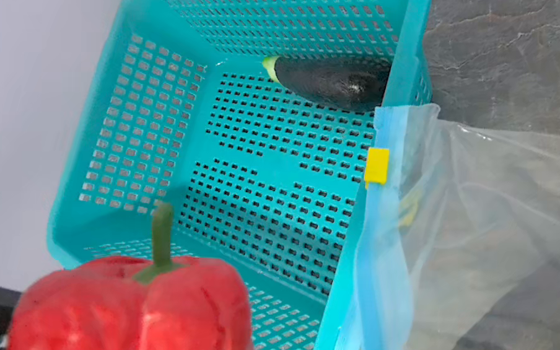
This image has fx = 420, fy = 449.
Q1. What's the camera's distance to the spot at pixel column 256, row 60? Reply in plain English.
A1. The distance from the camera to the spot at pixel column 256, row 60 is 46.2 centimetres.

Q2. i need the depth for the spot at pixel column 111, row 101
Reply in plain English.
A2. Seen from the camera, the spot at pixel column 111, row 101 lies at a depth of 47.0 centimetres.

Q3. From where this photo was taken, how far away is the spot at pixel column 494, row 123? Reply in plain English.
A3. Relative to the camera, the spot at pixel column 494, row 123 sits at a depth of 27.5 centimetres.

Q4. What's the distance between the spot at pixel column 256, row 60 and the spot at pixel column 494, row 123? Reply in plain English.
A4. Straight-line distance, the spot at pixel column 256, row 60 to the spot at pixel column 494, row 123: 26.8 centimetres.

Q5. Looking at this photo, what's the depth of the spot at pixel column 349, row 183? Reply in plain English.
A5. The camera sees the spot at pixel column 349, row 183 at a depth of 34.9 centimetres.

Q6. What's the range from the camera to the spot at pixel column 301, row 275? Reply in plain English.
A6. The photo places the spot at pixel column 301, row 275 at a depth of 36.4 centimetres.

